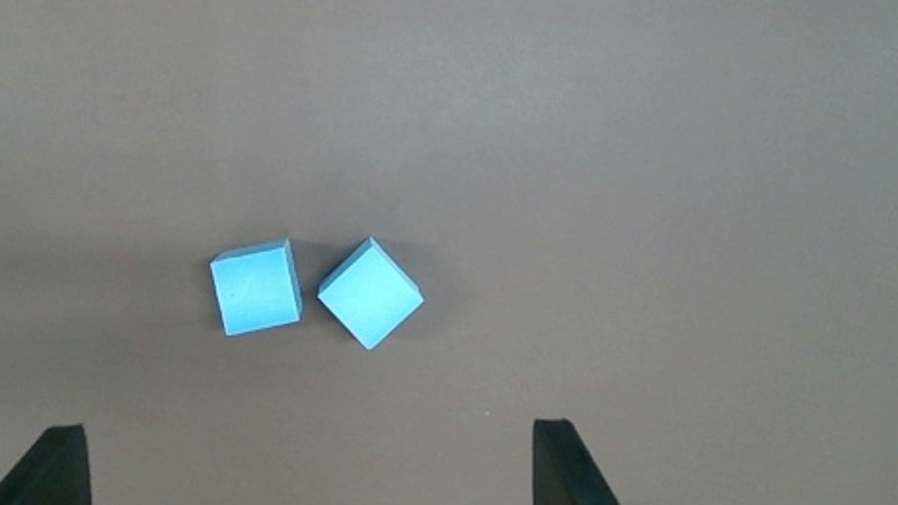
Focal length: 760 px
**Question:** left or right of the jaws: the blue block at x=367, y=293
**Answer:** right

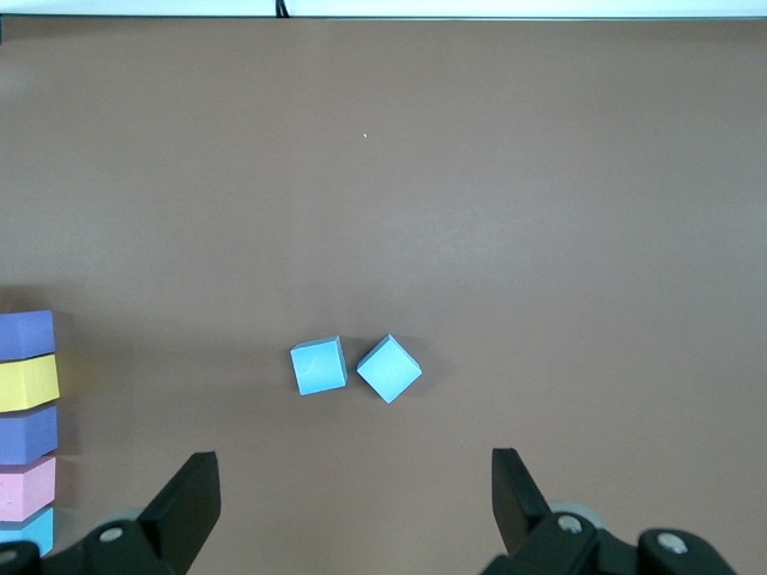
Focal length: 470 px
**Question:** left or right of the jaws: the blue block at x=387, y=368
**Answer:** right

